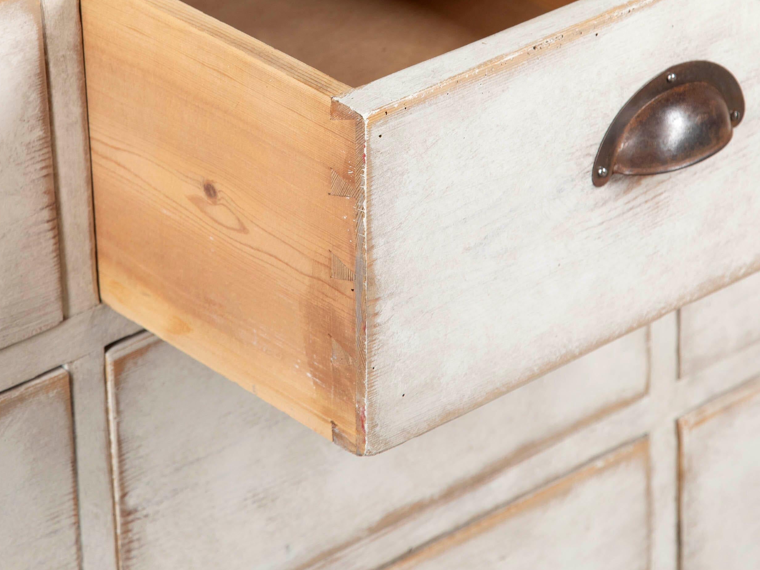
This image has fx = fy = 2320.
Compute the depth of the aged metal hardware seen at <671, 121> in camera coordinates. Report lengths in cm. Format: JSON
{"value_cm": 111.0}
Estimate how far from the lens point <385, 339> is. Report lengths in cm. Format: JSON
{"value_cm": 105.3}
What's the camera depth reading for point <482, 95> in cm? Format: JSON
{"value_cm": 103.8}
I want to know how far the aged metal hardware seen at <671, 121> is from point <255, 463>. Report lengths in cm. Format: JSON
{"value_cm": 38.6}
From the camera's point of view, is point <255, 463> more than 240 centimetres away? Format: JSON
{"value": false}
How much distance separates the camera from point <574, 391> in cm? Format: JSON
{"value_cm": 153.9}
